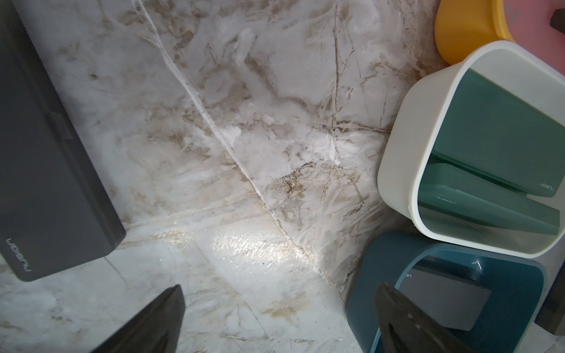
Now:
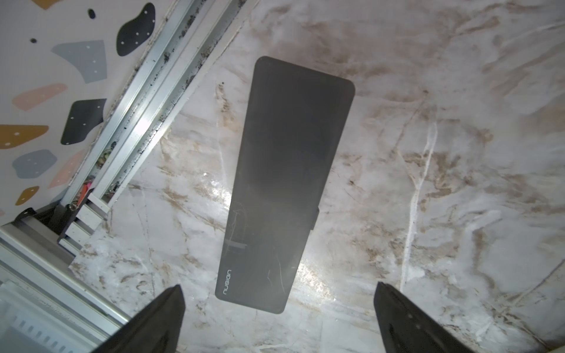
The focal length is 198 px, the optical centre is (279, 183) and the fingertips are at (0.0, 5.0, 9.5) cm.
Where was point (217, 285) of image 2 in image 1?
[13, 266]
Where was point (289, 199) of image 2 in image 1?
out of view
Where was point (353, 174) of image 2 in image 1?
[88, 66]
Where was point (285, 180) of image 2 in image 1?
out of view
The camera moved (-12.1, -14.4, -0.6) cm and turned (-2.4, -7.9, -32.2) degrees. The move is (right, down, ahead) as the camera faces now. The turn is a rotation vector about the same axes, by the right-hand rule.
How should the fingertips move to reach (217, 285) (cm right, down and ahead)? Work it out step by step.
In image 1: (13, 266)
Lens distortion: small
Corrected for the turn = (13, 266) rotated by (2.4, 7.9, 32.2) degrees = (77, 122)
Disparity in y = 122 - 285 = -163 px
Pixels from centre = 122 - 183 = -61 px
Depth = (focal length * move down - pixels from centre * move ahead) / disparity = (198 * (-14.4) - (-61) * (-0.6)) / (-163) = (-2851.2 - 36.6) / (-163) = -2887.8 / (-163) = 17.7 cm
Right of the camera ≈ -5.5 cm
Down from the camera ≈ 8.5 cm
From the fingertips = (right, down, depth) - fingertips = (-5.5, 8.5, 17.7) - (0.0, 5.0, 9.5) = (-5.5, 3.5, 8.2) cm
Is that point where the fingertips would close? no
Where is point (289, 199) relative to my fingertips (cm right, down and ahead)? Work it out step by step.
In image 1: out of view, so can't triangulate
Depth by eye ≈ 15.2 cm
Right of the camera = (x - centre x) * depth / focal length = (289 - 279) * 15.2 / 198 = 0.8 cm
Down from the camera = (y - centre y) * depth / focal length = (199 - 183) * 15.2 / 198 = 1.2 cm
From the fingertips = (right, down, depth) - fingertips = (0.8, 1.2, 15.2) - (0.0, 5.0, 9.5) = (0.8, -3.8, 5.7) cm
Is that point where the fingertips would close? no
